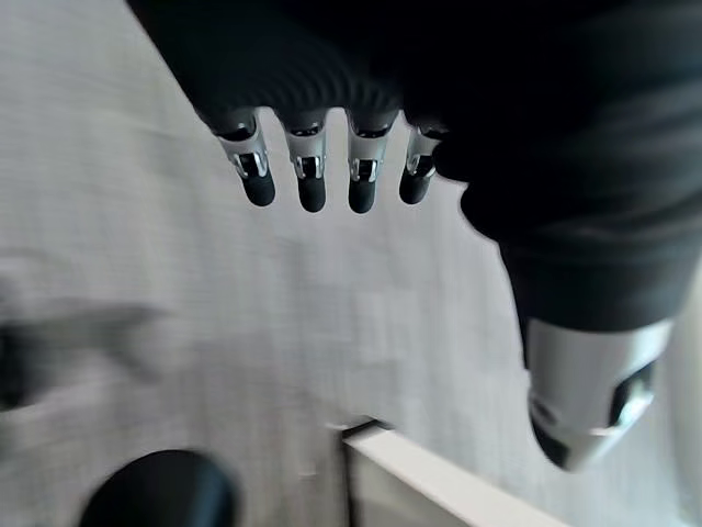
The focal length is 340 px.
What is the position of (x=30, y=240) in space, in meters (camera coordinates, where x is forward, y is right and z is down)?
(0.477, -0.459, -0.060)

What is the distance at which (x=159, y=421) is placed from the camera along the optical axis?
1.882 ft

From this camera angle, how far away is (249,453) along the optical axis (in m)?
0.66

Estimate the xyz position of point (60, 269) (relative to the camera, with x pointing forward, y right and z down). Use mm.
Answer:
(498, -432, -20)

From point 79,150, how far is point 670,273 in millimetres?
680

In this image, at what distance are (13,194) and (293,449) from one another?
629 mm

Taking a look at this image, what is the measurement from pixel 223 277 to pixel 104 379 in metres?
0.24

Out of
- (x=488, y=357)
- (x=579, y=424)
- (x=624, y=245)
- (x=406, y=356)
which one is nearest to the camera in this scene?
(x=624, y=245)

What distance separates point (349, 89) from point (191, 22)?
0.104 ft

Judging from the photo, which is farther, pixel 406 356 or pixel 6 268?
pixel 406 356

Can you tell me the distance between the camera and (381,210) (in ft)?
2.88

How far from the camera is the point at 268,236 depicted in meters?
0.69

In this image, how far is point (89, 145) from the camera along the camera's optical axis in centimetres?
51.8

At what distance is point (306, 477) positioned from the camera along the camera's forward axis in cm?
73.3

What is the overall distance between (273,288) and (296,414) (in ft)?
0.89

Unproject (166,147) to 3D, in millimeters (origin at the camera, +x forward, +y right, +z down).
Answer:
(581, -326, -230)

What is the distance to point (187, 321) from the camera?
0.60 metres

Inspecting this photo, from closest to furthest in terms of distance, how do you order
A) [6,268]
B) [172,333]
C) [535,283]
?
[535,283], [6,268], [172,333]

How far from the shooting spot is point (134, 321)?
1.814 ft

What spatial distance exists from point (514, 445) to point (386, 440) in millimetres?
781

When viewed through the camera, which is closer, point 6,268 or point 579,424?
point 579,424

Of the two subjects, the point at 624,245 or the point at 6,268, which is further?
the point at 6,268

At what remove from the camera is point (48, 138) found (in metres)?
0.49
